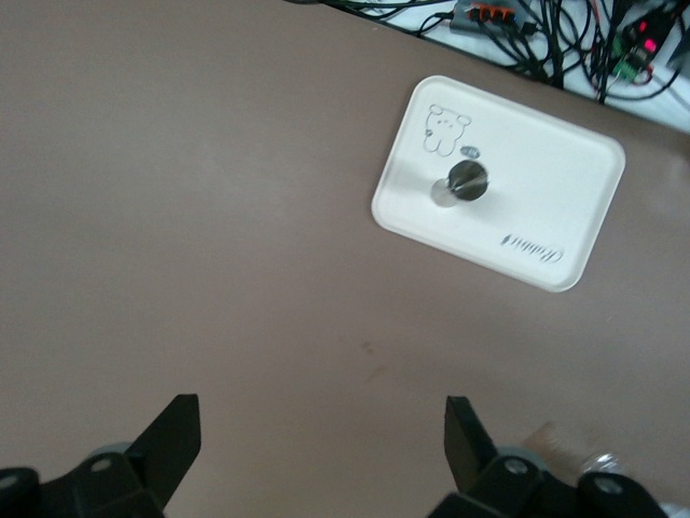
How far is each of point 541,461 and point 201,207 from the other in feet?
2.007

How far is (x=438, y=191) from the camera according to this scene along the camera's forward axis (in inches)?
22.89

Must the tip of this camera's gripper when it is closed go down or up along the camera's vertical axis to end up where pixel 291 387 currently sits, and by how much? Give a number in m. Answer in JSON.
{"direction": "down", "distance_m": 0.117}

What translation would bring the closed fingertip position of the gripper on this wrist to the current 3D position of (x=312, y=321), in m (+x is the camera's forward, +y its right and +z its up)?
(0.432, -0.041, -0.020)

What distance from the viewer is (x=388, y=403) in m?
0.601

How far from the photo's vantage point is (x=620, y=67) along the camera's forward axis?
1.828 feet

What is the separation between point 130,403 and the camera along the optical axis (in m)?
0.607

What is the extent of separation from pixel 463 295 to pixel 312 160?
285 mm

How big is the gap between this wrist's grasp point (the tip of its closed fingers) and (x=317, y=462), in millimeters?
500

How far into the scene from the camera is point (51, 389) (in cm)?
60.8

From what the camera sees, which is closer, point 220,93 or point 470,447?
point 470,447

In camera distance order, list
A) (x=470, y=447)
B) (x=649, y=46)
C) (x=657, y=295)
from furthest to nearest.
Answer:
(x=657, y=295)
(x=649, y=46)
(x=470, y=447)

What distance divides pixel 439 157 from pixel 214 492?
1.921 ft

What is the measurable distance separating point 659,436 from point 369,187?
1.806 feet

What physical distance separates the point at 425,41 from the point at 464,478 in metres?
0.587

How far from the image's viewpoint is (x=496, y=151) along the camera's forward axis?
1.895 ft

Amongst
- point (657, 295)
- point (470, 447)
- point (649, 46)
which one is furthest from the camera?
point (657, 295)

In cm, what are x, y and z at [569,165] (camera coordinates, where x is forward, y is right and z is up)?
(57.7, 30.8, 13.6)

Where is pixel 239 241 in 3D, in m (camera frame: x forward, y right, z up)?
(0.591, -0.154, 0.032)

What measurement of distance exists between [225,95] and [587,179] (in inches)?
20.36

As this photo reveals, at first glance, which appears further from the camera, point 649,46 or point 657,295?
point 657,295

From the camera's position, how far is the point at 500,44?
0.574 meters

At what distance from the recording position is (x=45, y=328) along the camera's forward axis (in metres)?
0.603

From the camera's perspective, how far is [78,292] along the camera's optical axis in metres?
0.599

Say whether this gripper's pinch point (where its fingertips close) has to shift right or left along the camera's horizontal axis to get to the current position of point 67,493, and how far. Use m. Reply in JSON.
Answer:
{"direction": "left", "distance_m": 0.058}

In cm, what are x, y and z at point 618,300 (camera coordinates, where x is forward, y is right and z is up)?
(58.9, 38.3, -5.2)
